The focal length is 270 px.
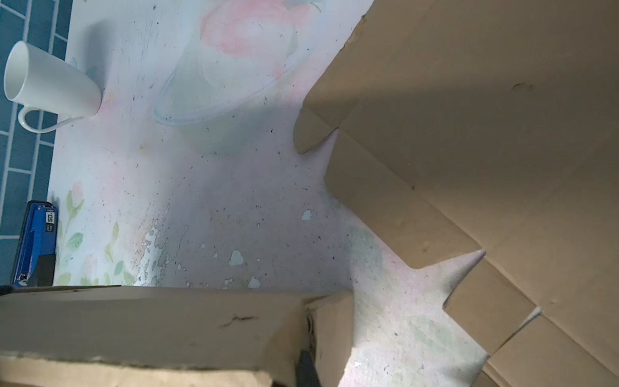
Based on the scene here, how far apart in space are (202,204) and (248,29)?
0.213m

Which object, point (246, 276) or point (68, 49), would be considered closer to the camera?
point (246, 276)

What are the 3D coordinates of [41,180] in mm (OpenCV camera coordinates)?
(-571, -25, 545)

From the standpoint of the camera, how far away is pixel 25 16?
20.65 inches

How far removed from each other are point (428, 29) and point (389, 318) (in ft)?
0.791

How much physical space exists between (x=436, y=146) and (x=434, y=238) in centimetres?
7.3

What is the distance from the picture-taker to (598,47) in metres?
0.209

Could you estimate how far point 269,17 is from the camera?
333mm

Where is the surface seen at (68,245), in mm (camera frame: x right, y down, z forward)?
(-438, 88, 459)

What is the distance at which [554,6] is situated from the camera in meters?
0.222

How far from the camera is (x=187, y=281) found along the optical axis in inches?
13.23

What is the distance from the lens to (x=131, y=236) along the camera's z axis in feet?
1.282

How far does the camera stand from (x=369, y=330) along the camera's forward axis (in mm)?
242

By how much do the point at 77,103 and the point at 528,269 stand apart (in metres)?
0.615

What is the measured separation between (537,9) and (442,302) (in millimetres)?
223

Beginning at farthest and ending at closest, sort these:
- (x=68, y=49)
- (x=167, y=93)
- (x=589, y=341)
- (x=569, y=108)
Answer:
1. (x=68, y=49)
2. (x=167, y=93)
3. (x=569, y=108)
4. (x=589, y=341)

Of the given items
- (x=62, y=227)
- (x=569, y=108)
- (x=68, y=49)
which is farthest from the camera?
(x=68, y=49)

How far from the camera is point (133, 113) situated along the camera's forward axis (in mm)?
423

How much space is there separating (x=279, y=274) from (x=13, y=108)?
2.098 ft

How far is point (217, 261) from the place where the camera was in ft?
1.049

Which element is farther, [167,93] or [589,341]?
[167,93]

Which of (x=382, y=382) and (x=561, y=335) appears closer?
(x=561, y=335)

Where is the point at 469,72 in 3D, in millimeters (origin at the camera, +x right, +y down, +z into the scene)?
(131, -93, 239)
